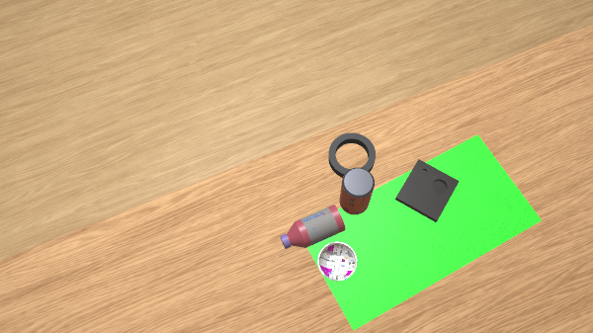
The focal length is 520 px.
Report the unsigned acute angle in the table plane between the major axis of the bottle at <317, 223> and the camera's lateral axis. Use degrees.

approximately 24 deg

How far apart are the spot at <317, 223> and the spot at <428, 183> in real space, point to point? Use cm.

approximately 27.4 cm

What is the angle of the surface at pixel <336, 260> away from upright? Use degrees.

approximately 89 deg

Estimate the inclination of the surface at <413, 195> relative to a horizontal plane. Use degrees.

approximately 0 deg

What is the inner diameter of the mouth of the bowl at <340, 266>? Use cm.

approximately 7.6 cm

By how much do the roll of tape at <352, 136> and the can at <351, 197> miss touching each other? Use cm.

approximately 1.9 cm

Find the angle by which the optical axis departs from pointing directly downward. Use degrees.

approximately 23 deg

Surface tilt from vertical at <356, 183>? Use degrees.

approximately 90 deg

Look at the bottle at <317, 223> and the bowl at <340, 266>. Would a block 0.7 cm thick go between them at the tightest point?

yes

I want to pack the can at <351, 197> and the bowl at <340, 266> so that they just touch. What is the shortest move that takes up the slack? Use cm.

approximately 7.4 cm

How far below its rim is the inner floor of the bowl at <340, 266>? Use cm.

approximately 3.0 cm

